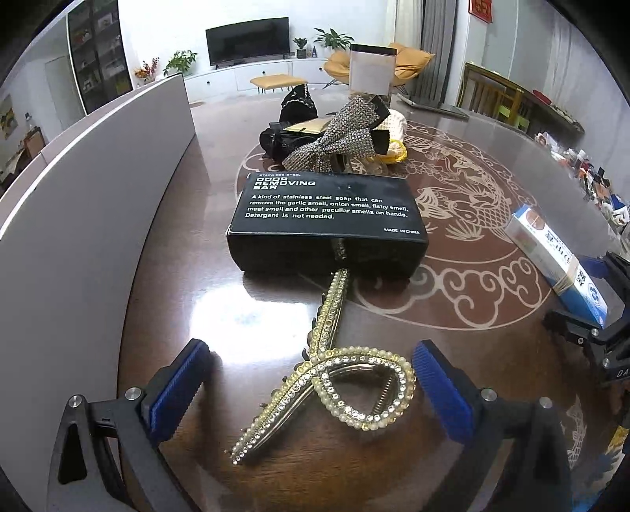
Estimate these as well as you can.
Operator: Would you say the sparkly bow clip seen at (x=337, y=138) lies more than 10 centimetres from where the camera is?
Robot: Yes
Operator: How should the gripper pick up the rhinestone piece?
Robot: Gently, with light pressure to protect the stones
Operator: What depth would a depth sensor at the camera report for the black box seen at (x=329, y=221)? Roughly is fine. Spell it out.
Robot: Twelve centimetres
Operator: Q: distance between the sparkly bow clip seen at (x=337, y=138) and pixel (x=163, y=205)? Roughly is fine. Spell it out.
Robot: Seventeen centimetres
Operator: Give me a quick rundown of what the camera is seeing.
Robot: A glossy dark wooden table in a living space, with a jeweled looped clip between the gripper fingers and a printed carton just behind it. More items sit further back and to the right, including a patterned bow and a blue-and-white box. A TV on a white cabinet, plants and a tan chair are in the background.
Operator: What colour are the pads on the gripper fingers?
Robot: Blue
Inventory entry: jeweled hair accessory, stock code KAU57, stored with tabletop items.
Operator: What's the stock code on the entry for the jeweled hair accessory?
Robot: KAU57
